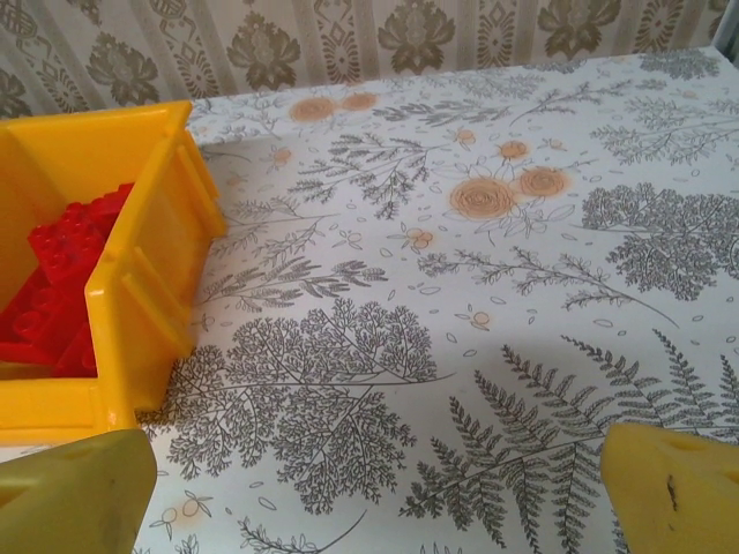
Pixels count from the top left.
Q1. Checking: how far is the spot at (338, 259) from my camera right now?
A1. 27.0 cm.

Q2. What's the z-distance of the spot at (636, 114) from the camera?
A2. 32.8 cm.

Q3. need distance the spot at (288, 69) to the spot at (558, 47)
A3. 25.4 cm.

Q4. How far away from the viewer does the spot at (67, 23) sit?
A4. 39.9 cm.

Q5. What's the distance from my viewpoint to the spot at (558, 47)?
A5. 41.3 cm.

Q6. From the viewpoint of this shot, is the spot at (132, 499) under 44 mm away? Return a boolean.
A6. False

